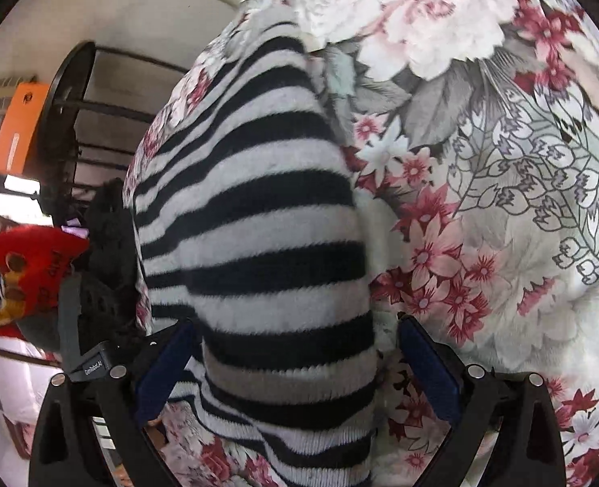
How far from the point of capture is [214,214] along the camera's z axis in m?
0.108

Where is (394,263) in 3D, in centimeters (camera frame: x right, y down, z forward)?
(4.1, 0.9, 10.2)

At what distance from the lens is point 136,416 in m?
0.049

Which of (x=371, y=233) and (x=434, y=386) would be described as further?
(x=371, y=233)

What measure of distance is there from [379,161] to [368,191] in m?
0.015

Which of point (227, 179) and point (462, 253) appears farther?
point (227, 179)

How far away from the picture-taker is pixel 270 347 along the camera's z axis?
0.301 feet

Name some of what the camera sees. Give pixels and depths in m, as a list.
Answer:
- floral sheet [499, 216]: 0.068 m

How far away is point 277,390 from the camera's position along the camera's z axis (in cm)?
8.9

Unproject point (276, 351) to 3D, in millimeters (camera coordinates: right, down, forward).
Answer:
(-9, 42, 91)

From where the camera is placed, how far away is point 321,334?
89 millimetres

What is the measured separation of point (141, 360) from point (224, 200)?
7.4 cm

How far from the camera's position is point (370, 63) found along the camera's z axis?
0.106 m

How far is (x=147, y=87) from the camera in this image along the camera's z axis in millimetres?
645

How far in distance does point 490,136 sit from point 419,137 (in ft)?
0.106

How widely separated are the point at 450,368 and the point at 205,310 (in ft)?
0.355

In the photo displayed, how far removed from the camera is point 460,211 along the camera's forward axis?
0.081m
